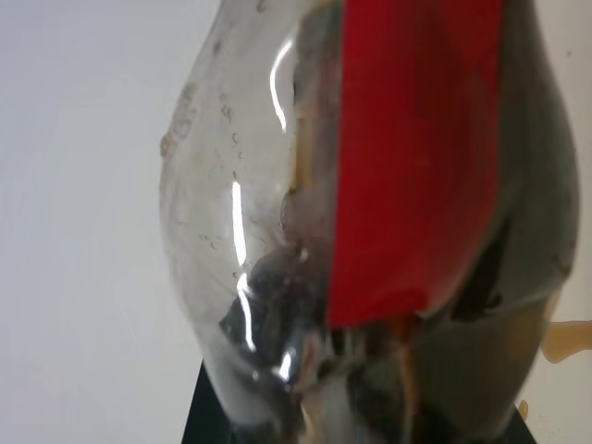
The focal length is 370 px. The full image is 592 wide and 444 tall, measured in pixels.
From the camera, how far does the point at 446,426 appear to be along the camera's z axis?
59mm

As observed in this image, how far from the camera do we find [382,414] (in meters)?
0.06

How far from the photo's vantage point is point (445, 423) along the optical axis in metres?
0.06

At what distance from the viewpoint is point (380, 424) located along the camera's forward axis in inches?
2.41
